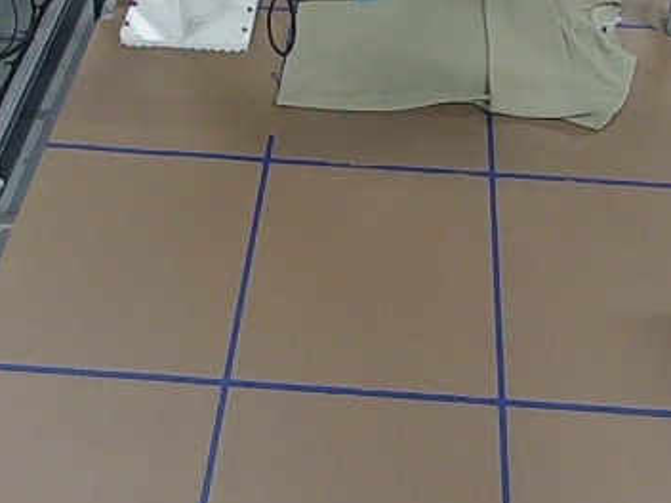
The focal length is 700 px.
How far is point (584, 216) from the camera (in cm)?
118.8
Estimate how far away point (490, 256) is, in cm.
114.1
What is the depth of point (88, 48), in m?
1.40
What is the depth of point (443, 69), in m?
1.38
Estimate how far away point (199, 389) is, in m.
1.01
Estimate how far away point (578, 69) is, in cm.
137.6
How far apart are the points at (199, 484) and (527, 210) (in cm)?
66.3
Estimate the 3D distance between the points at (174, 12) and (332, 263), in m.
0.66
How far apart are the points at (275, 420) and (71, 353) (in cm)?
32.5
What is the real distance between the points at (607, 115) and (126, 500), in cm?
101.3
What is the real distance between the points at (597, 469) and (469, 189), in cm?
48.1
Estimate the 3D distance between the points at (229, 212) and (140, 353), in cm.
27.0
